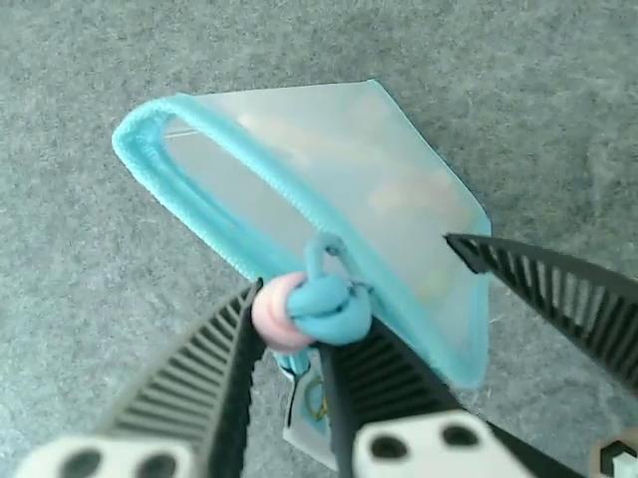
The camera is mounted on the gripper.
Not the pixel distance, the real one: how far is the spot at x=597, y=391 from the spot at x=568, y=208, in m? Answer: 0.12
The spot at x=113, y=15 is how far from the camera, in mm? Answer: 266
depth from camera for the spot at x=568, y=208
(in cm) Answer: 27
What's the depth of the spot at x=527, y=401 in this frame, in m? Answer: 0.28
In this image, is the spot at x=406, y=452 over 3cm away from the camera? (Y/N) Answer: Y
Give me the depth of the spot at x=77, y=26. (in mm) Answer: 267
